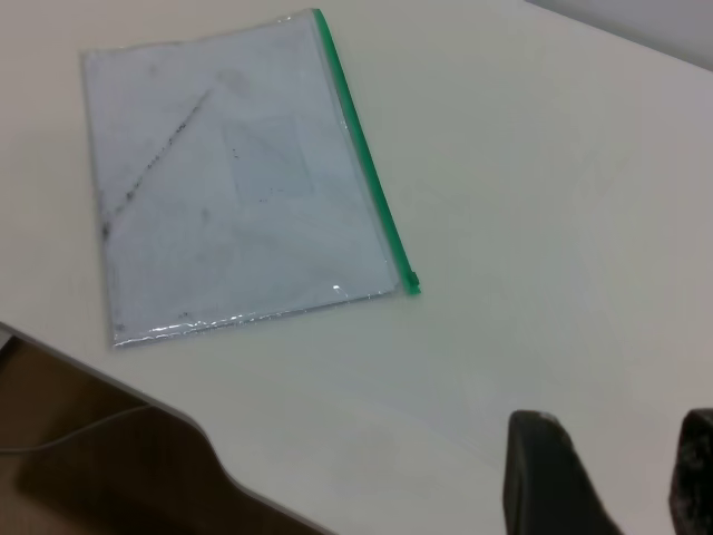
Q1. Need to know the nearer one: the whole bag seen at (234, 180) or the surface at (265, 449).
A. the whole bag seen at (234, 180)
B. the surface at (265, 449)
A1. B

